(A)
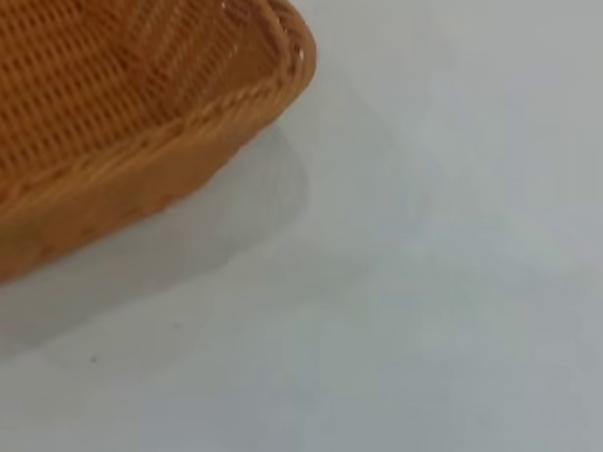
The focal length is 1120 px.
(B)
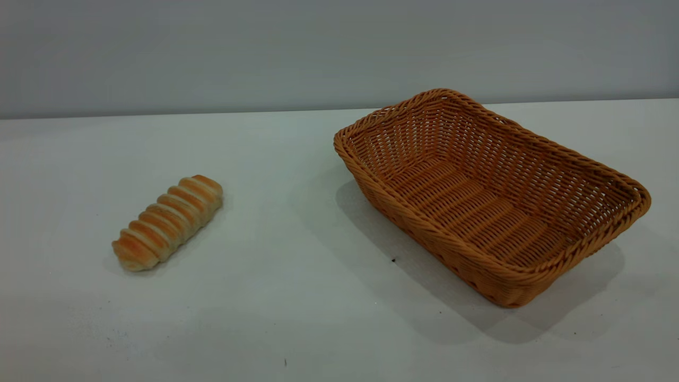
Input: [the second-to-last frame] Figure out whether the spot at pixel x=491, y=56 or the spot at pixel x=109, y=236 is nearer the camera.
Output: spot at pixel x=109, y=236
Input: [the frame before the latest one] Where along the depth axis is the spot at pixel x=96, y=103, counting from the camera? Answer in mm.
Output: 533
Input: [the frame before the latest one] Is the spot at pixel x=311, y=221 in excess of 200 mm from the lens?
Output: Yep.
